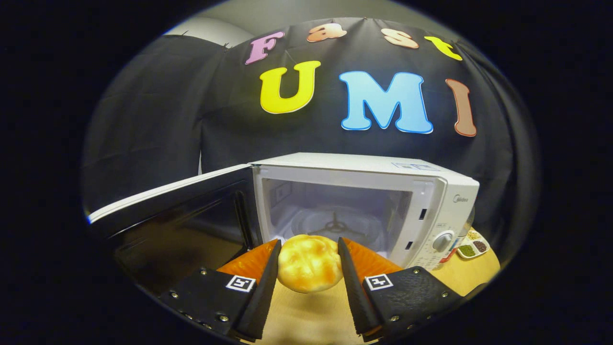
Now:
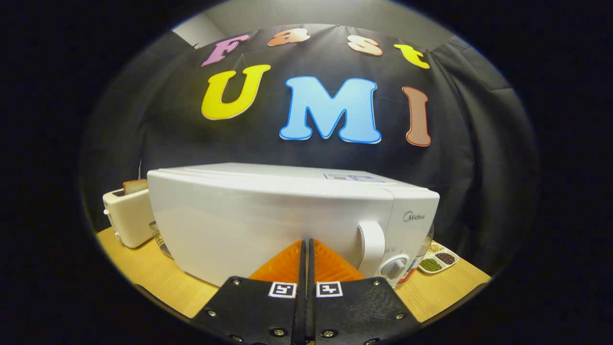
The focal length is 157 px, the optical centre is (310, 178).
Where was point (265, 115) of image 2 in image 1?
[323, 108]
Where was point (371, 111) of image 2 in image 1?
[422, 103]
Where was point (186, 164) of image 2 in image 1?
[251, 155]
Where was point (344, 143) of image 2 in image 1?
[400, 133]
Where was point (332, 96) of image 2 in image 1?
[385, 89]
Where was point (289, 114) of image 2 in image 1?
[348, 106]
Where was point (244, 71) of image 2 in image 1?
[295, 67]
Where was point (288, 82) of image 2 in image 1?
[341, 77]
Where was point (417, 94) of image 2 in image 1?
[459, 86]
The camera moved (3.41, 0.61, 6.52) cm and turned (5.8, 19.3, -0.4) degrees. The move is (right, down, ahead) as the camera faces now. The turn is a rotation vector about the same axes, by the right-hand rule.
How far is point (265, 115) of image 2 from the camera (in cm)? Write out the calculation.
In image 1: (323, 108)
Lens distortion: too large to triangulate
Estimated depth ≈ 49.8 cm
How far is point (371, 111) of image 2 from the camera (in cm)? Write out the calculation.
In image 1: (422, 103)
Lens distortion: too large to triangulate
Estimated depth ≈ 46.6 cm
